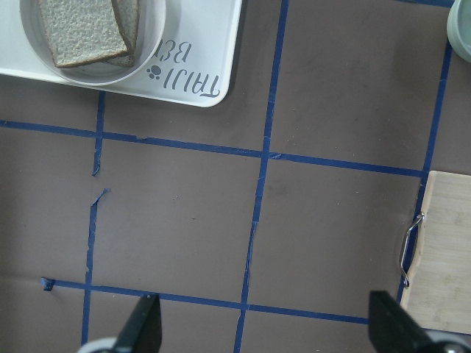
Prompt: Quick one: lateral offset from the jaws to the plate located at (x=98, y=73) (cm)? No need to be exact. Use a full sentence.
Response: The side-to-side move that centers the gripper on the plate located at (x=98, y=73) is 21 cm left.

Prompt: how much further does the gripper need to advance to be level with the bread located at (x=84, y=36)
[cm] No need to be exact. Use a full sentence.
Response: Along the tool axis, the bread located at (x=84, y=36) sits beyond the tool tip by 31 cm.

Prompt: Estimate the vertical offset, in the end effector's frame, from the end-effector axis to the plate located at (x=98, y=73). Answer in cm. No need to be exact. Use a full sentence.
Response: For the arm to point straight at the plate located at (x=98, y=73), its up/down shift in the tool frame is 17 cm up.

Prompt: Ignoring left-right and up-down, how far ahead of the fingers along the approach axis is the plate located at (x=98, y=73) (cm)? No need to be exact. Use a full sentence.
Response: Moving straight along its axis, the tool tip reaches the level of the plate located at (x=98, y=73) after 35 cm.

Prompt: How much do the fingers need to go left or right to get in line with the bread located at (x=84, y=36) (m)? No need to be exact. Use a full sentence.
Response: The sideways correction needed to align the end effector with the bread located at (x=84, y=36) is 0.21 m left.

